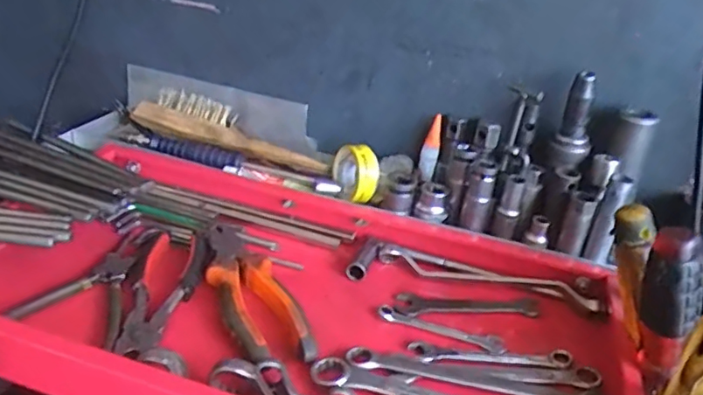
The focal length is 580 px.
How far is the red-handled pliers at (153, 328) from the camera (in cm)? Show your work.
Edges: (200, 233), (119, 354)
Physical size across the line of sight ≈ 11.0 cm
Size in pixels = √((200 - 119)² + (354 - 233)²) = 146 px
Depth = focal length × physical size / size in pixels = 580 × 11.0 / 146 = 43.7 cm
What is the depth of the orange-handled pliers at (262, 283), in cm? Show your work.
Edges: (216, 223), (306, 361)
Physical size across the line of sight ≈ 12.9 cm
Size in pixels = √((306 - 216)² + (361 - 223)²) = 165 px
Depth = focal length × physical size / size in pixels = 580 × 12.9 / 165 = 45.3 cm
